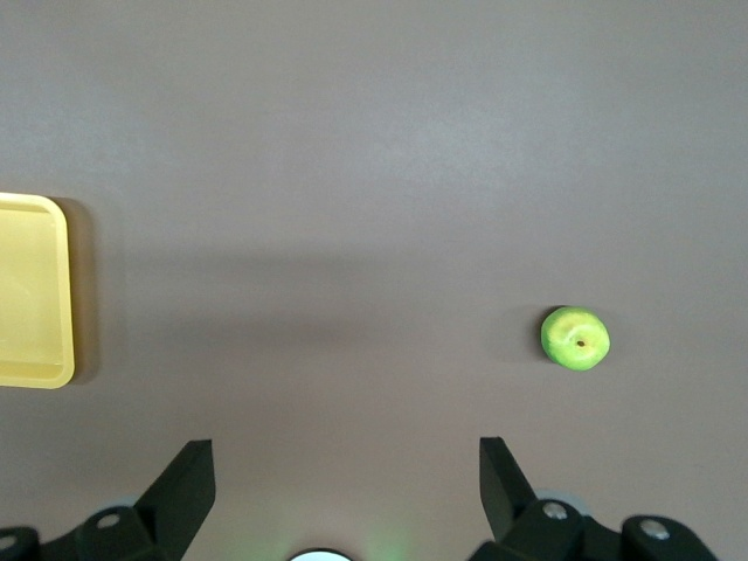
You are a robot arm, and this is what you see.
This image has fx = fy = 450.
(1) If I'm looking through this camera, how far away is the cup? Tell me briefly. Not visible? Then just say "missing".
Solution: missing
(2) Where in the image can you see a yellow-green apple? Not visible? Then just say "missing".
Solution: x=574, y=338
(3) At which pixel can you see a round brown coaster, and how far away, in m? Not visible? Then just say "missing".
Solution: missing
